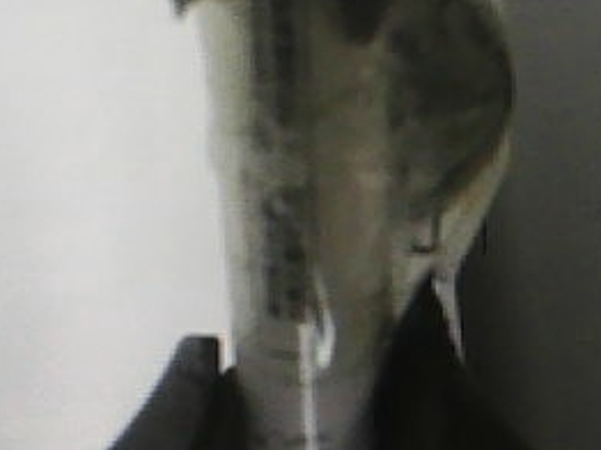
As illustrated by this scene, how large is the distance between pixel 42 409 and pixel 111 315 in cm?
2.8

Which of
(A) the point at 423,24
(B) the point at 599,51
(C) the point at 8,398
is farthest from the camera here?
(B) the point at 599,51

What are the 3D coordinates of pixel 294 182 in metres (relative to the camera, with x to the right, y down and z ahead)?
(-0.001, -0.004, 0.102)

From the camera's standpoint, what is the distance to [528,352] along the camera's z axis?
1034 mm

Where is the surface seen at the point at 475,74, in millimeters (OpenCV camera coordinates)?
(17, -15, 110)

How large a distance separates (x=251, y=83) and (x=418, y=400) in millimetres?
34

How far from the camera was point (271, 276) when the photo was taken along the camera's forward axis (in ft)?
0.35

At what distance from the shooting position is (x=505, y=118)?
0.12 m

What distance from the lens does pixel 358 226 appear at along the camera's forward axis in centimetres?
10.6

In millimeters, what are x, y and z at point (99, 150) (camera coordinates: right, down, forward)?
(-51, -19, 288)

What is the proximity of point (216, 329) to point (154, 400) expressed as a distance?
19.3cm

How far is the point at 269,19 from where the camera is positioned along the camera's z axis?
0.307ft

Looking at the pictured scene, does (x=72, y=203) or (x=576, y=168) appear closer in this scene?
(x=72, y=203)

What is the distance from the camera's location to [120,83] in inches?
11.42

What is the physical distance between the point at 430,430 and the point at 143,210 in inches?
7.84

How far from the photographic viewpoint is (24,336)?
0.918 feet

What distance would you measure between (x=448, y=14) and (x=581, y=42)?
95.3cm

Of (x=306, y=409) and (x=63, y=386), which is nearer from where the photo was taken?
(x=306, y=409)

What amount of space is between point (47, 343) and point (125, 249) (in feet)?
0.10

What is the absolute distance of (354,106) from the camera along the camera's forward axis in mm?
100

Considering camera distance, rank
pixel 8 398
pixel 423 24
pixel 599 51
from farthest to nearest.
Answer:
pixel 599 51 > pixel 8 398 > pixel 423 24

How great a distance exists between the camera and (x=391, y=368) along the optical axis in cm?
11.5

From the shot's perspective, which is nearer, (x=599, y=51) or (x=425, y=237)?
(x=425, y=237)
